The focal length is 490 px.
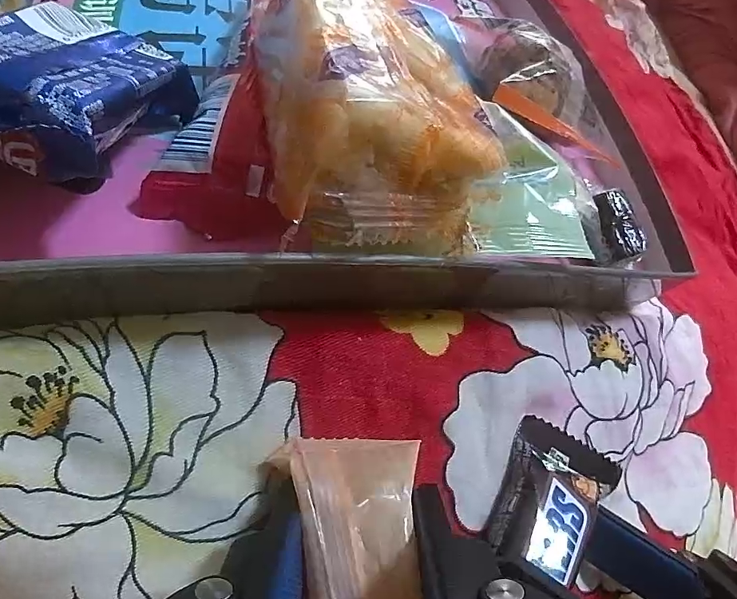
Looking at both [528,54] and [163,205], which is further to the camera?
[528,54]

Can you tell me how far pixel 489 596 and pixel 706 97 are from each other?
27.75 inches

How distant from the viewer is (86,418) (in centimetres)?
9.1

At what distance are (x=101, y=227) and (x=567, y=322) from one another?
15.7 cm

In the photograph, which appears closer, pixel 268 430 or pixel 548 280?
pixel 268 430

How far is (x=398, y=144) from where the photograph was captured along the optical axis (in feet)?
0.302

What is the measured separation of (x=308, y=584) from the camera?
92mm

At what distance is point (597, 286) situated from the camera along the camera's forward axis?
15.8cm

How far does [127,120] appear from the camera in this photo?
100mm

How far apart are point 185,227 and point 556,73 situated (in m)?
0.159

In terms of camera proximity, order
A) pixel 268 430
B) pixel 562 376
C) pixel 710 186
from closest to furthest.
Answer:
pixel 268 430 → pixel 562 376 → pixel 710 186

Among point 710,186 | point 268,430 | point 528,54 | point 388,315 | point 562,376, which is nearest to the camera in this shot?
point 268,430

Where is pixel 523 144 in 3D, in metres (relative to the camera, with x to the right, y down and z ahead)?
(0.046, -0.048, 0.140)

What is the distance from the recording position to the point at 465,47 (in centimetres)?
22.3

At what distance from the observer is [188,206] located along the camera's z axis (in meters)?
0.116

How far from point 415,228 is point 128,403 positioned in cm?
7.3

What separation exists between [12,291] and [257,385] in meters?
0.060

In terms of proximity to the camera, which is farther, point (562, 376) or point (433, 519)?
point (562, 376)

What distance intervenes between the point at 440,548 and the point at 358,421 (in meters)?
0.042

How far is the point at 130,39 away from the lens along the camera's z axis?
0.111m

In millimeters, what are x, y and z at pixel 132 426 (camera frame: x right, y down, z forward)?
(-51, 26, 96)

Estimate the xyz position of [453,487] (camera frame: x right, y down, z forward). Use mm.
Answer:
(24, 51, 127)

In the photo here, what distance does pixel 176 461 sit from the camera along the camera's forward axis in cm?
9.8
